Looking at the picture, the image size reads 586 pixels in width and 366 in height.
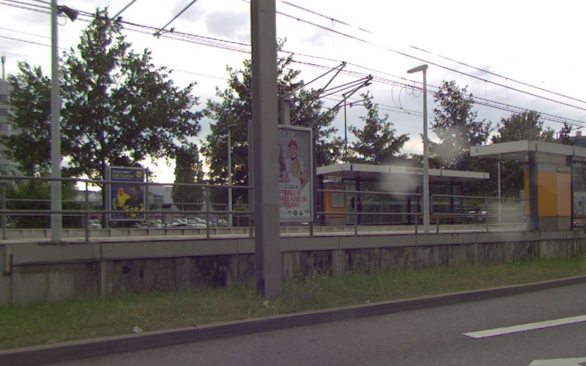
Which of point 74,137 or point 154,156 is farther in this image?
point 154,156

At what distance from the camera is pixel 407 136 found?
143 ft

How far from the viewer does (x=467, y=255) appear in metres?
13.0

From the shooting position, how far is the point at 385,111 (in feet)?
150

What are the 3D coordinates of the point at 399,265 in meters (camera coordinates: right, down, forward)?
(2.36, 1.76, 11.23)

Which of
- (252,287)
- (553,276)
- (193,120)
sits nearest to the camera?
(252,287)

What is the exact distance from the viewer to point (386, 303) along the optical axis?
304 inches

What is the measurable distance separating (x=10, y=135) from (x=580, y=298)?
1082 inches

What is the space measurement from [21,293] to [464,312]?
625 cm

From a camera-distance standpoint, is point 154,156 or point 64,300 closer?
point 64,300

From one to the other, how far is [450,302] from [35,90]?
80.2 feet

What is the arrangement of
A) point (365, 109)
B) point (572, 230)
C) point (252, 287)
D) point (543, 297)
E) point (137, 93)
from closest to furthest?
1. point (252, 287)
2. point (543, 297)
3. point (572, 230)
4. point (137, 93)
5. point (365, 109)

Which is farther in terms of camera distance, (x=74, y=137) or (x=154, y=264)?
(x=74, y=137)

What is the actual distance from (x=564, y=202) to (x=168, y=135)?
2432cm

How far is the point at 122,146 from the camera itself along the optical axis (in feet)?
105

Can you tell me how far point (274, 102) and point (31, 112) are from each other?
24.9 metres

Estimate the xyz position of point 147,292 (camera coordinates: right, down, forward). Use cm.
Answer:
(-214, 155, 747)

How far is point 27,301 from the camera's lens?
21.7ft

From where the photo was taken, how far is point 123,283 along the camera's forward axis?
26.3ft

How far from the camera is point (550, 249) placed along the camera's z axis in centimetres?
1517

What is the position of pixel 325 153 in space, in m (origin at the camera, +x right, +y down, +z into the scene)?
(2.39, -2.07, 37.72)

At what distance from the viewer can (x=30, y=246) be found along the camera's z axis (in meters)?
7.12

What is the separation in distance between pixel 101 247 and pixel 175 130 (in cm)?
2454
